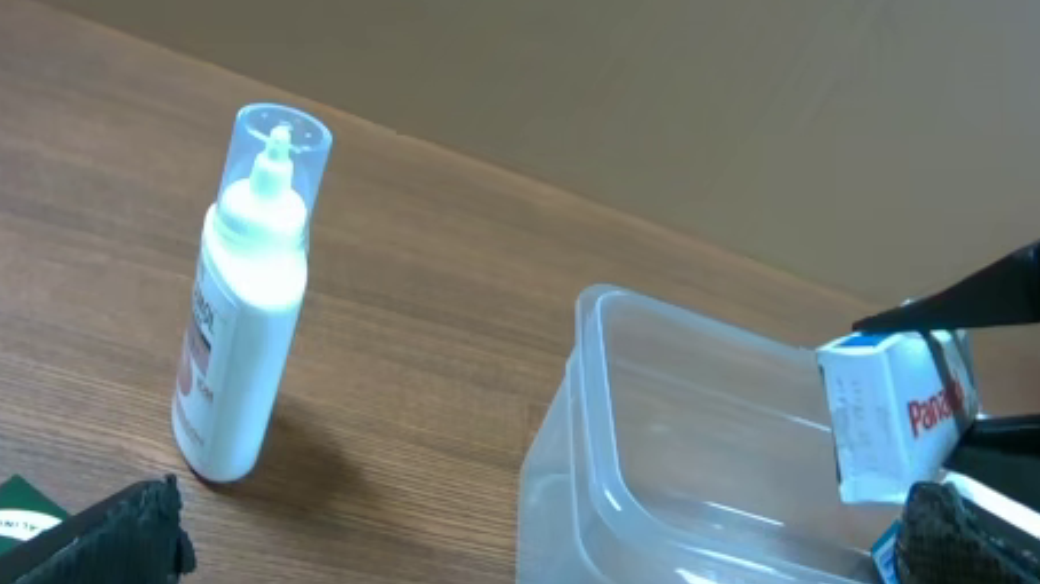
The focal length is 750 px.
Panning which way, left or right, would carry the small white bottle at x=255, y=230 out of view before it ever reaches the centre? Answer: right
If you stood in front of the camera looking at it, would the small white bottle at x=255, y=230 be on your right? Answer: yes
